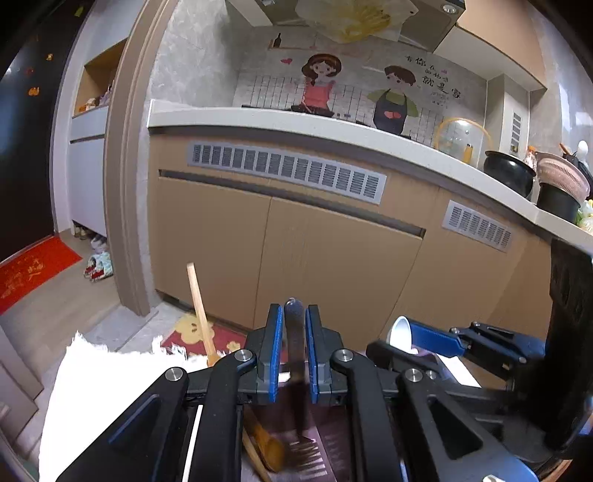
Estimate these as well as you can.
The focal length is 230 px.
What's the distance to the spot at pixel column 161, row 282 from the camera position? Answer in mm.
882mm
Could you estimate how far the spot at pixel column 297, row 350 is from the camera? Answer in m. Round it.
0.11m
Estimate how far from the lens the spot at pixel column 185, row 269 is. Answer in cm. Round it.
81cm
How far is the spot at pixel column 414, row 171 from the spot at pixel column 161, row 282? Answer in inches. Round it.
41in
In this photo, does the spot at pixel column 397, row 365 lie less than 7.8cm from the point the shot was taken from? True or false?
False
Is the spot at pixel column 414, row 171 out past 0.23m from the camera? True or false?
True
